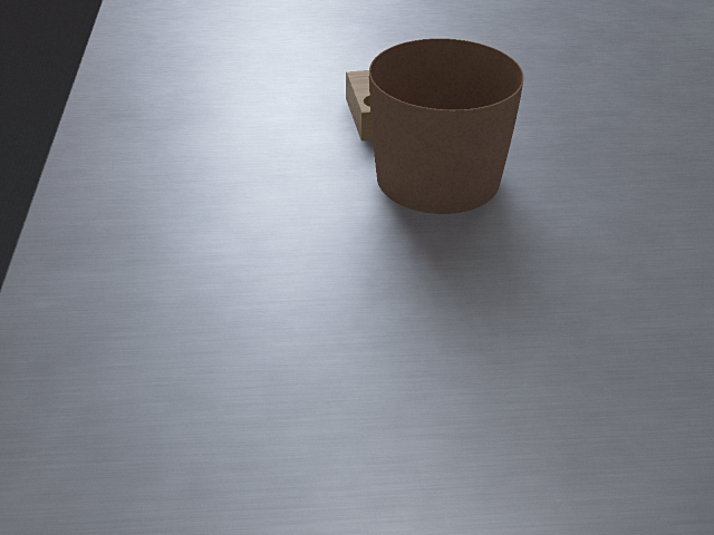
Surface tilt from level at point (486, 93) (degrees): 85
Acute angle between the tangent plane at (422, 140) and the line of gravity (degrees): 4
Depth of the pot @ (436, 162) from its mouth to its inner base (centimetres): 9.1
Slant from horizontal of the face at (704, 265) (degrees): 0
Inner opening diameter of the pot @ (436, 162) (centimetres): 11.7
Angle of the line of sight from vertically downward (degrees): 51
